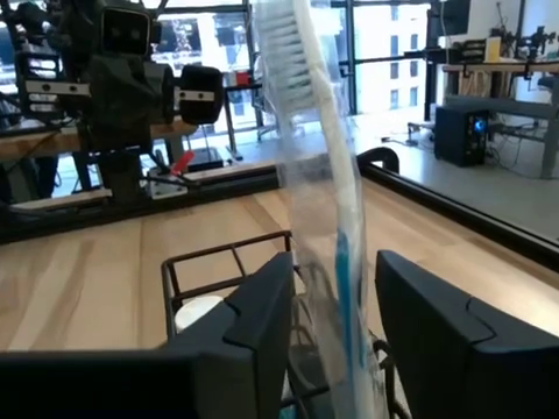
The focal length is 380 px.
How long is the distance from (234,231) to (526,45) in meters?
3.958

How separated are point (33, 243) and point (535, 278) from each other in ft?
1.870

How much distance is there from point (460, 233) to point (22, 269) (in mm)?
490

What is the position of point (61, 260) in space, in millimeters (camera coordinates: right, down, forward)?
(-252, 59, 454)

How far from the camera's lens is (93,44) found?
35.3 cm

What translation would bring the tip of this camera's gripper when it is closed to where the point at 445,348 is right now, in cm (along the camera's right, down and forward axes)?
(1.2, 0.8, -4.2)

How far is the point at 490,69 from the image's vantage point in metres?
2.917

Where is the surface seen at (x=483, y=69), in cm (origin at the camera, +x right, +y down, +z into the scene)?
(169.9, -116.7, 299.6)

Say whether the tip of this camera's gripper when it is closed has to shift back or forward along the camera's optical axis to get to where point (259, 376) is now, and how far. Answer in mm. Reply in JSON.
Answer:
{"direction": "back", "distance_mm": 48}

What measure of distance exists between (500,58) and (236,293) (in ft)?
12.171

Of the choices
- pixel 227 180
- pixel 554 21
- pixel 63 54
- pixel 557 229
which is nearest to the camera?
pixel 63 54

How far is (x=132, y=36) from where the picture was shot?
0.359m

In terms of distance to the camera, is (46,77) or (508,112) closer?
(46,77)

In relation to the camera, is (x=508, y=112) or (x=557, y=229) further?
(x=508, y=112)

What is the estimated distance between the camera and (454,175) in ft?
9.531

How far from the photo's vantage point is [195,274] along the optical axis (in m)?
0.394

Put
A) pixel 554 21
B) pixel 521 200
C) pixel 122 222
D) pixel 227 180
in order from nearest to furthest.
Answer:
pixel 122 222, pixel 227 180, pixel 521 200, pixel 554 21

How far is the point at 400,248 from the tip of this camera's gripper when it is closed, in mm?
305

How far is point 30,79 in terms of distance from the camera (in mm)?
343

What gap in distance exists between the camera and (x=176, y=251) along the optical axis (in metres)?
0.442

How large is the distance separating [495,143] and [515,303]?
11.287ft

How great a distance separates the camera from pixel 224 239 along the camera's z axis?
1.510ft

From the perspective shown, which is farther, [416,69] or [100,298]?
[416,69]

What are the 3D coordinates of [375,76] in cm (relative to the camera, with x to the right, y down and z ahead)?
(127.0, -175.8, 487.6)

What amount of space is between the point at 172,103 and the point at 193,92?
0.084 feet

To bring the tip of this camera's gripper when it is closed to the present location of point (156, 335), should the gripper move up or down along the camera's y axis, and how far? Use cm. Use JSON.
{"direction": "down", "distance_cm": 8.4}

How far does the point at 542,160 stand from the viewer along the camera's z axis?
276.9cm
